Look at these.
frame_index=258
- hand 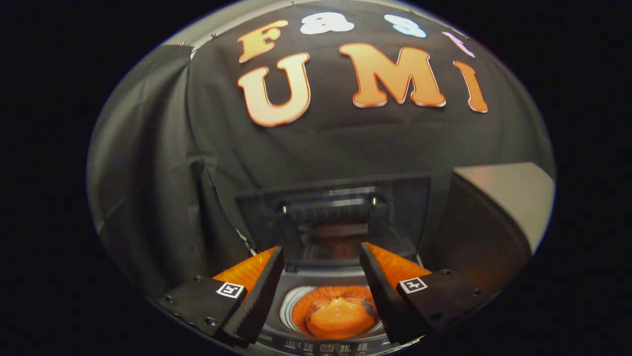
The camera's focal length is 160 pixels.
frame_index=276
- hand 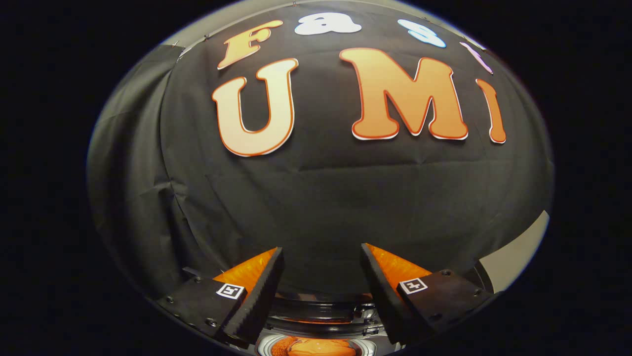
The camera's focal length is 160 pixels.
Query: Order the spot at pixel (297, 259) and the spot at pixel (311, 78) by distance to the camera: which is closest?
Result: spot at pixel (311, 78)
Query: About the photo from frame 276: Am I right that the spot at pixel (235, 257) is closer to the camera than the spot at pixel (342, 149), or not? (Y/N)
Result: N
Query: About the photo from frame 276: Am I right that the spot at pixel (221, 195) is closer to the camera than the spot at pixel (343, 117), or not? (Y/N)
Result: N
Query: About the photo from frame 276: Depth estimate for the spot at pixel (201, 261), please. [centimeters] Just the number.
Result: 46.0
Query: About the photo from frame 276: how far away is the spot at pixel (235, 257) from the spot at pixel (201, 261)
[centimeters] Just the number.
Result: 16.6
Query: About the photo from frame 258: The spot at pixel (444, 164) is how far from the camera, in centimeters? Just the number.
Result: 47.4
